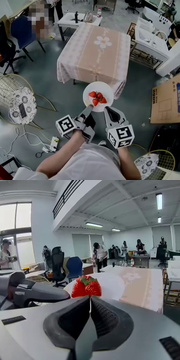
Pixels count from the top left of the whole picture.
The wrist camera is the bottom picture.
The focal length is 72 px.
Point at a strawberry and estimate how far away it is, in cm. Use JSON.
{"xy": [86, 287], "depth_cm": 14.2}
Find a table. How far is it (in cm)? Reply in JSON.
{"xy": [136, 283], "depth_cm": 52.0}
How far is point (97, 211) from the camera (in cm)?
282.8
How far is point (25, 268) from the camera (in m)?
2.956
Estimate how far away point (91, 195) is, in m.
1.494
